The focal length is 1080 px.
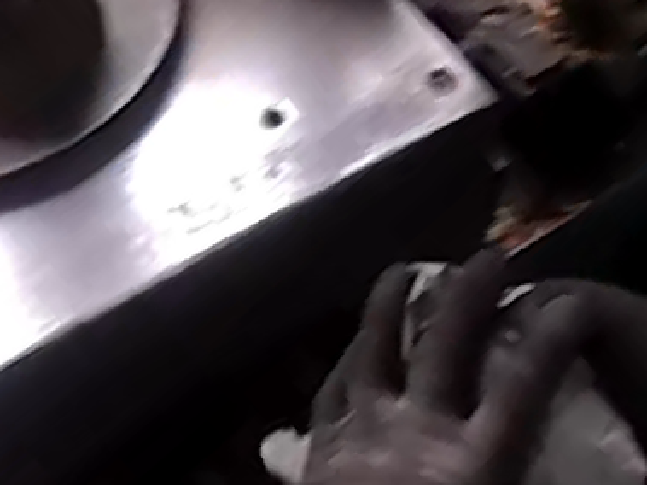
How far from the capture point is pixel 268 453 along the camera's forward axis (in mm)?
527

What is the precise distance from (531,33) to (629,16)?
72 millimetres

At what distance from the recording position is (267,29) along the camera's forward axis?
695mm

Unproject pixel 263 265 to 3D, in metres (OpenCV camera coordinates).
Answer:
(-0.041, 0.018, 0.803)

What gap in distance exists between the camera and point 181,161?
0.671 metres

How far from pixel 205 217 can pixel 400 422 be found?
22.8 cm

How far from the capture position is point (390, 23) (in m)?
0.696

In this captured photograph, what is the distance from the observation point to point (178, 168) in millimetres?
672

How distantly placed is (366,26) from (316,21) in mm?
31

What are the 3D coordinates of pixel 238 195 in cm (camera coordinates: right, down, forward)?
(-4.6, -2.5, 62.6)

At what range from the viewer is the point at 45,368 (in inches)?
31.23

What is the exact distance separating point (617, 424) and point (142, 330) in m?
0.448

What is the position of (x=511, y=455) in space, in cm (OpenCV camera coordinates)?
(7.5, 8.5, 41.9)

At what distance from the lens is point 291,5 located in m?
0.703

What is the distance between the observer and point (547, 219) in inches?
31.97

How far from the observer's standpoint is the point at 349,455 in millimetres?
432
